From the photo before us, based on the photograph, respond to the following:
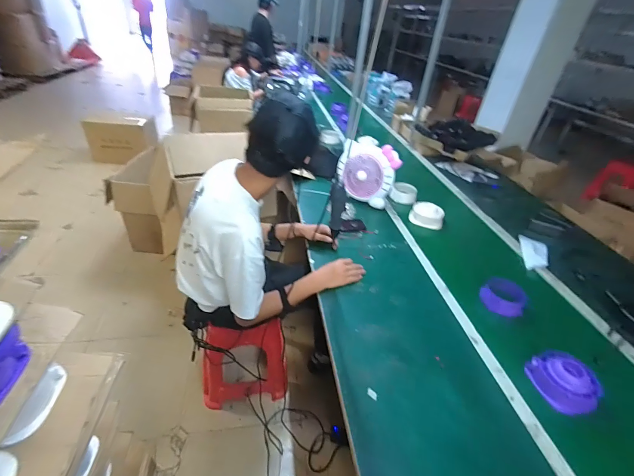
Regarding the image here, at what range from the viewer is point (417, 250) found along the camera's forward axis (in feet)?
4.103

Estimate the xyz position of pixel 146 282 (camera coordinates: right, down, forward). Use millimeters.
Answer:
(-1100, 289, 2043)

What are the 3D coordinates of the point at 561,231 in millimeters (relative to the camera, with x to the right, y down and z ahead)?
(1072, -27, 1390)

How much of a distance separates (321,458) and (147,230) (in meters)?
1.700

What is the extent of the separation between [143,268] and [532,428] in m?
2.142

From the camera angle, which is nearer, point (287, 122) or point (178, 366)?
point (287, 122)

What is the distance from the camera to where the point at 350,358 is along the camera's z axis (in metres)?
0.792

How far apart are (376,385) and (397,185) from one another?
108.7 centimetres

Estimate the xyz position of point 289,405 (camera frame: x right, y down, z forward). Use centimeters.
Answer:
(-13.1, 80.2, 152.4)

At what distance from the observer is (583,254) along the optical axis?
1283 mm

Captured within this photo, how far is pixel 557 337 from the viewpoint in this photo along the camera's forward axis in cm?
104.8

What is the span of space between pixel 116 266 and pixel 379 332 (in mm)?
1921

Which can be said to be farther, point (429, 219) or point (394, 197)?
point (394, 197)

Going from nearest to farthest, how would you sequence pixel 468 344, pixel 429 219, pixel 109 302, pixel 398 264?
1. pixel 468 344
2. pixel 398 264
3. pixel 429 219
4. pixel 109 302

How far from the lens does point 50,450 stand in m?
0.561

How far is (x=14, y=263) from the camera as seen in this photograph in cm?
214.1

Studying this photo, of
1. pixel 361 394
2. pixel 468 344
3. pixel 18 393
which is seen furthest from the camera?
pixel 468 344

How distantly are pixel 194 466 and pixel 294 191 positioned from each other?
1.241 meters

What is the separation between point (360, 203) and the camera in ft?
4.918

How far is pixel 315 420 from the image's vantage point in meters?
1.429

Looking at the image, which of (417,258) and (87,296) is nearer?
(417,258)

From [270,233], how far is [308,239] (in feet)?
0.530

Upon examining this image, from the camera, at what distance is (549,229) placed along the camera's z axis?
56.36 inches
